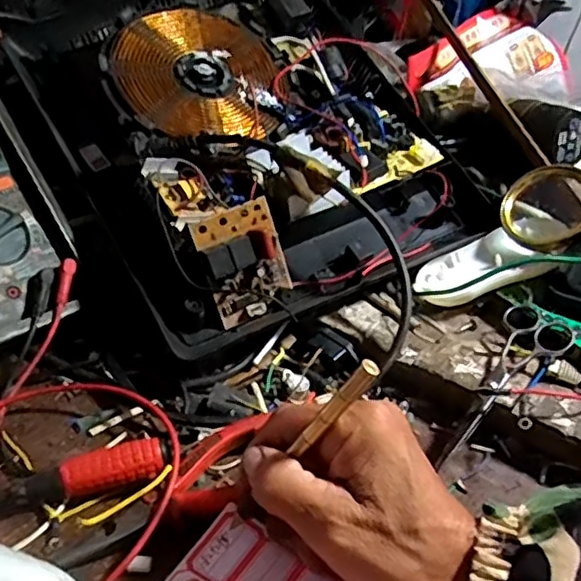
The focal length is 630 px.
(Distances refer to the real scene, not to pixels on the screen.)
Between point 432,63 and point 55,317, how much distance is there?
43.8 centimetres

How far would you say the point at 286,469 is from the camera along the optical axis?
278 millimetres

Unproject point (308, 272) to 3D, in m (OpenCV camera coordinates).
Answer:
(0.014, -0.014, 0.482)

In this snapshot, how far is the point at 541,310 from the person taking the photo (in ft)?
1.395

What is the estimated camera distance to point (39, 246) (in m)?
0.450

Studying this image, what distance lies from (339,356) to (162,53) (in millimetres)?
287

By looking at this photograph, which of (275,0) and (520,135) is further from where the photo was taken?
(275,0)

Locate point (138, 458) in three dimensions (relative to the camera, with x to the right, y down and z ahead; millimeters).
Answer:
(-83, 92, 346)

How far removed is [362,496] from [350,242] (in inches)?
9.39

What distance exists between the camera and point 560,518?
272mm

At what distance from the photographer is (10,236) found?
0.441 metres

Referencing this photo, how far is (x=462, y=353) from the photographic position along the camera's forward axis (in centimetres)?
41.8

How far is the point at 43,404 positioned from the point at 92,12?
52.6 cm

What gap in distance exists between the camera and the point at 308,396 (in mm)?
418

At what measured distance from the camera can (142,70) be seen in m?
0.502

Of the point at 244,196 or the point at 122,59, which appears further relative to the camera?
the point at 122,59

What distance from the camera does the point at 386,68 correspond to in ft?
1.974

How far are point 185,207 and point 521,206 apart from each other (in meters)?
0.271

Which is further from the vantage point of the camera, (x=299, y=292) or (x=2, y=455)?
(x=299, y=292)

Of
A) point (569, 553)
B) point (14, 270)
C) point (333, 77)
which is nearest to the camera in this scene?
point (569, 553)

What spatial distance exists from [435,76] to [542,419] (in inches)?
16.22

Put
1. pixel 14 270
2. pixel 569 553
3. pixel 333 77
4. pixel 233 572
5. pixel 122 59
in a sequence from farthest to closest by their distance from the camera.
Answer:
pixel 333 77 → pixel 122 59 → pixel 14 270 → pixel 233 572 → pixel 569 553

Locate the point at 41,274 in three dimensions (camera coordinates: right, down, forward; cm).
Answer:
(-16.8, -1.1, 43.1)
